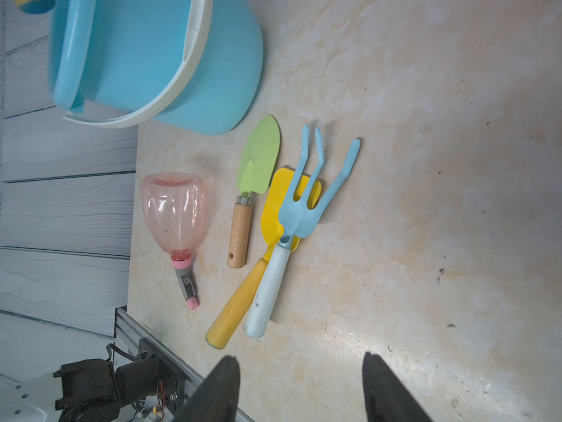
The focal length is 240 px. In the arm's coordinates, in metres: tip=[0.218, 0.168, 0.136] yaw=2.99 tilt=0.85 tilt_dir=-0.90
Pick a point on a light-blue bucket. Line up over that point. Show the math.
Light-blue bucket: pixel (124, 62)
Spot straight below the gripper: (401, 302)
Gap right in the image ≈ -0.177 m
Gap up in the image ≈ 0.185 m
Image right, in the arm's axes = (cos(yaw), sin(yaw)) = (cos(2.99), sin(2.99)) = (-0.989, 0.151)
Image up, in the arm's axes = (-sin(yaw), cos(yaw)) = (-0.151, -0.989)
Move = gap right × image right + gap up × image up = -0.177 × (-0.989, 0.151) + 0.185 × (-0.151, -0.989) = (0.147, -0.210) m
Goal = tip + move = (0.218, 0.168) + (0.147, -0.210) = (0.365, -0.042) m
Length of the move = √(0.147² + (-0.210)²) = 0.256 m
Already lined up (within 0.02 m)? 0.256 ≥ 0.02, so no
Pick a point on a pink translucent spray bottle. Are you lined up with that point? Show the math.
Pink translucent spray bottle: pixel (173, 192)
Spot straight below the gripper: (401, 302)
Gap right in the image ≈ -0.272 m
Gap up in the image ≈ 0.105 m
Image right, in the arm's axes = (cos(yaw), sin(yaw)) = (cos(2.99), sin(2.99)) = (-0.989, 0.151)
Image up, in the arm's axes = (-sin(yaw), cos(yaw)) = (-0.151, -0.989)
Move = gap right × image right + gap up × image up = -0.272 × (-0.989, 0.151) + 0.105 × (-0.151, -0.989) = (0.253, -0.145) m
Goal = tip + move = (0.218, 0.168) + (0.253, -0.145) = (0.471, 0.023) m
Length of the move = √(0.253² + (-0.145)²) = 0.292 m
Lined up (within 0.02 m)? 0.292 ≥ 0.02, so no
